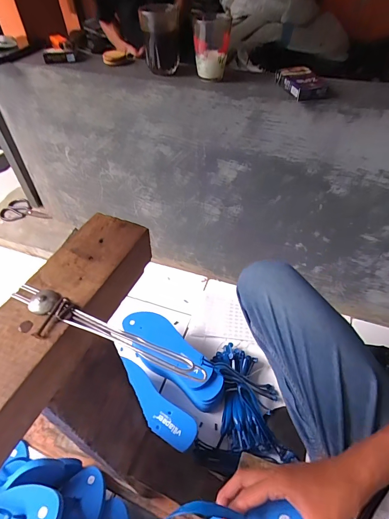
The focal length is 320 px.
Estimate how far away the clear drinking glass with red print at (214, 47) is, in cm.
58.4
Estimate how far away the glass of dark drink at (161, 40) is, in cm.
61.5
